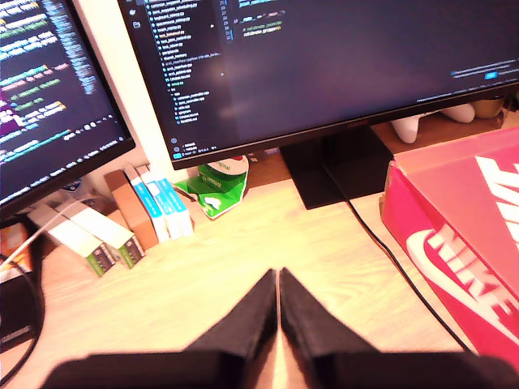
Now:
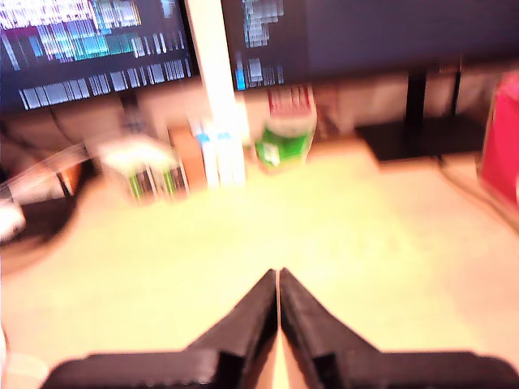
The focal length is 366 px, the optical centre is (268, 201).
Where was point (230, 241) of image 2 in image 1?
[195, 313]
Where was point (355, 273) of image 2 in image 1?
hidden
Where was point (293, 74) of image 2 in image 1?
[224, 141]
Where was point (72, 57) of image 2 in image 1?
[2, 160]
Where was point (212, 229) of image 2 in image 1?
[176, 301]
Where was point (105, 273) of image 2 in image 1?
hidden
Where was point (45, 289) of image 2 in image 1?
out of view
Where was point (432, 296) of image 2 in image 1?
hidden
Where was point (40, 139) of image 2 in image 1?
out of view
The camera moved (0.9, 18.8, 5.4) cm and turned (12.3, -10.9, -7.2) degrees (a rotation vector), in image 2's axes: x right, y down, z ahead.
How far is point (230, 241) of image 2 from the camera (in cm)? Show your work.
Same point in image 1: (195, 313)
Lens distortion: small
Corrected for the turn = (195, 313) rotated by (-12.3, 10.9, 7.2) degrees = (243, 396)
Disparity in y = 396 - 241 = 155 px
Pixels from centre = 396 - 201 = 195 px
Depth = (focal length * move down - pixels from centre * move ahead) / disparity = (366 * 18.8 - 195 * 5.4) / 155 = (6880.8 - 1053) / 155 = 5827.8 / 155 = 37.6 cm
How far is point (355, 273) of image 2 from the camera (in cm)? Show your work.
Same point in image 1: hidden, so can't triangulate
Depth by eye ~ 31.6 cm
